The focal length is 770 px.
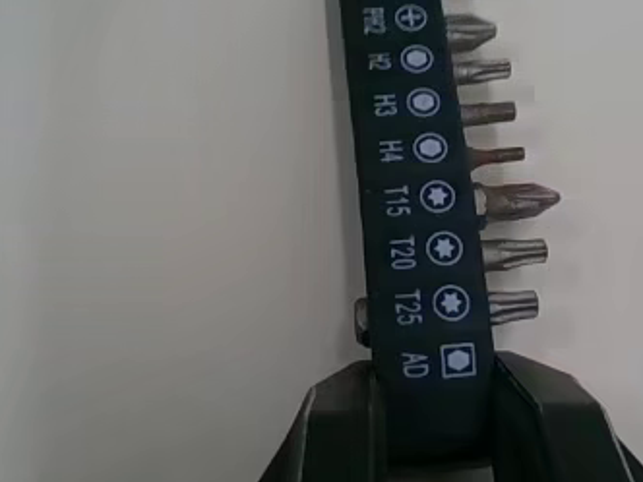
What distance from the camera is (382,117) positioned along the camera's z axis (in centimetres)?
9.9

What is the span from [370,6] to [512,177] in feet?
0.104

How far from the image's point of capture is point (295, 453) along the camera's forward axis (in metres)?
0.070

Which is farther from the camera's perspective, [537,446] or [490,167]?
[490,167]

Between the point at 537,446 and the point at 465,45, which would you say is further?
the point at 465,45

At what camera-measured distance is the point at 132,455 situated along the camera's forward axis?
100mm

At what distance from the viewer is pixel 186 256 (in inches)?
4.41

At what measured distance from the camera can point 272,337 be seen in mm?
107

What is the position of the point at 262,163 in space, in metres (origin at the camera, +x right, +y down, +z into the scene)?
(-0.009, -0.011, 0.117)

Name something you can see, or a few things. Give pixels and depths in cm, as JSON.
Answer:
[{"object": "black bit strip", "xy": [413, 144], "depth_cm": 9.8}]

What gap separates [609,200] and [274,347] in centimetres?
5.3

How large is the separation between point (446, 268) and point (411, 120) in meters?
0.020

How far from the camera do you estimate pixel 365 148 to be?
98mm

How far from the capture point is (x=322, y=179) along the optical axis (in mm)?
116

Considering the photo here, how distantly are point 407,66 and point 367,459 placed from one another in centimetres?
5.5

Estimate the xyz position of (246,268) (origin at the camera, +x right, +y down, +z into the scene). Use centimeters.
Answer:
(-1.0, 0.4, 11.1)

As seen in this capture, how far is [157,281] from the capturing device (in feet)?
0.363

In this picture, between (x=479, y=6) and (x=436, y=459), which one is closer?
(x=436, y=459)
